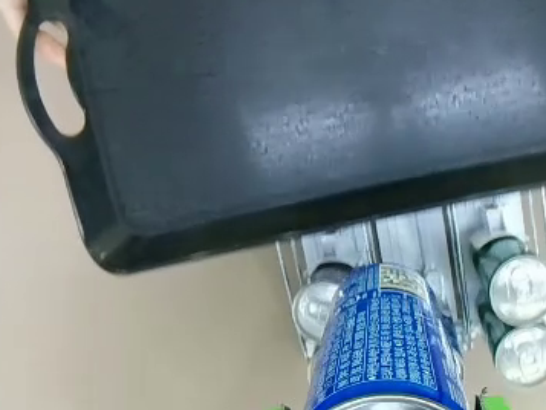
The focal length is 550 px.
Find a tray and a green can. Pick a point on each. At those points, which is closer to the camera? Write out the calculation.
Tray: pixel (288, 69), depth ≈ 33.5 cm
Green can: pixel (525, 352), depth ≈ 40.0 cm
Comparison: 33.5 < 40.0
Answer: tray
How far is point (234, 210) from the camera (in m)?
0.368
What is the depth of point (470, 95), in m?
0.333
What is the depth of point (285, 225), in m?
0.352
